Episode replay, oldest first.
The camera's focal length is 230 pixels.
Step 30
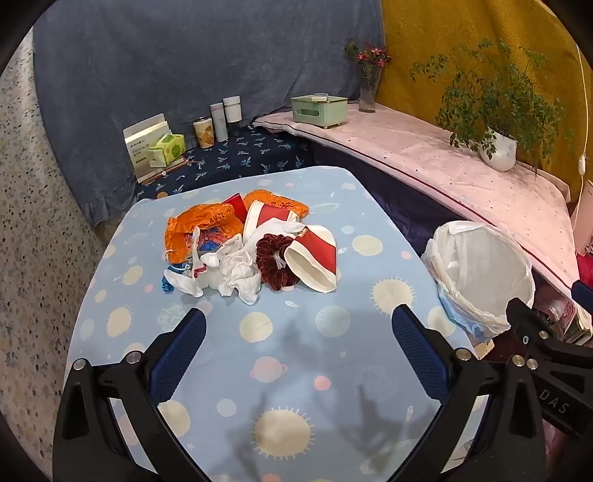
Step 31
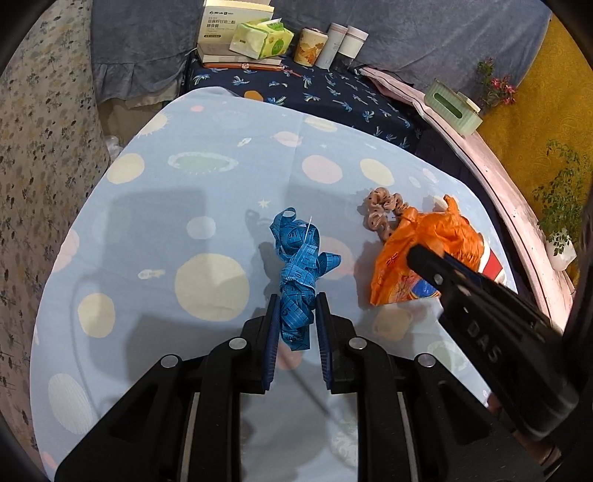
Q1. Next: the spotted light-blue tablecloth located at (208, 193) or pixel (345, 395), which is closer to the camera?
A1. pixel (345, 395)

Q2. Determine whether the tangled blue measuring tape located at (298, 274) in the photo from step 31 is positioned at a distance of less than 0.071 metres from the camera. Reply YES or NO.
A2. NO

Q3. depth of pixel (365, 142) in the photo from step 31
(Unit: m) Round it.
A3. 0.32

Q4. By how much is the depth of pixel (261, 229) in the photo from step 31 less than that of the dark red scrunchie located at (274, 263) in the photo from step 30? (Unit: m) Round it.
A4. 0.14

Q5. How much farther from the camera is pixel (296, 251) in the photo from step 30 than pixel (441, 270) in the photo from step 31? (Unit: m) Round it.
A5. 0.18

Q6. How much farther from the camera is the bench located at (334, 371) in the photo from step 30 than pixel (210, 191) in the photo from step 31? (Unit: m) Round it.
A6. 0.04

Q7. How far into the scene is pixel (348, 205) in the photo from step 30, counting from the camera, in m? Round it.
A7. 0.47

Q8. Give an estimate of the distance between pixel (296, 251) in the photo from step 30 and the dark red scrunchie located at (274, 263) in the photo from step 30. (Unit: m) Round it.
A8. 0.05

